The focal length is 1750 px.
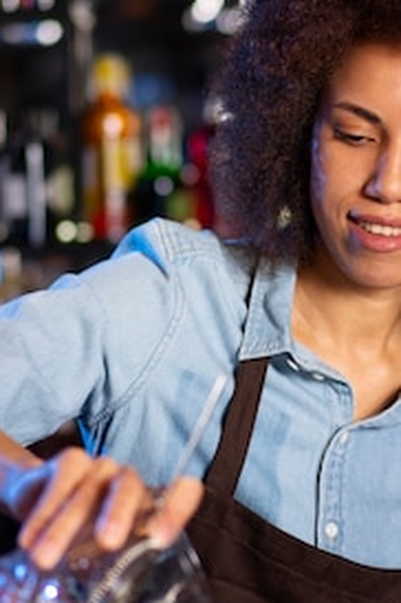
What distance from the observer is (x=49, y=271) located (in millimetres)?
3867

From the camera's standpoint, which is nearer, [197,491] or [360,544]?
[197,491]

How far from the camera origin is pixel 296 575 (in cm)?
158

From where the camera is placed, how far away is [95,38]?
4.03 meters

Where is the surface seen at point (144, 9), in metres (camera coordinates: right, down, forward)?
(-0.13, -0.66, 3.98)

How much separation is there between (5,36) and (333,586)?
104 inches

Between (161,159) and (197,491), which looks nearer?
(197,491)

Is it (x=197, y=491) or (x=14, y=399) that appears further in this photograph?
(x=14, y=399)

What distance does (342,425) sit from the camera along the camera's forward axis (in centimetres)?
164

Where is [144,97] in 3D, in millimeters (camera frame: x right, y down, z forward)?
(-128, -467, 4015)

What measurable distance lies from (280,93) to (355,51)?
0.35 ft

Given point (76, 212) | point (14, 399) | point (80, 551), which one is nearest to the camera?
point (80, 551)

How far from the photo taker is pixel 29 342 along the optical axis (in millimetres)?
1501

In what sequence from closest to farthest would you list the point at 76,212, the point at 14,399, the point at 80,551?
the point at 80,551 → the point at 14,399 → the point at 76,212

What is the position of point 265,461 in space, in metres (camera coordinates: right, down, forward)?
(0.06, 0.15, 1.62)

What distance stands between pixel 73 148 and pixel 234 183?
5.90 feet

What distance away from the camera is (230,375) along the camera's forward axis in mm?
1616

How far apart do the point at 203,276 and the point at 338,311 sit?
0.46 ft

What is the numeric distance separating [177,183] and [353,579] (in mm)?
2129

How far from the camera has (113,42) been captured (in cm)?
403

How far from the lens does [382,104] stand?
5.16 ft

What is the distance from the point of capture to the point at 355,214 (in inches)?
61.2

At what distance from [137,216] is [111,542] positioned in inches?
104
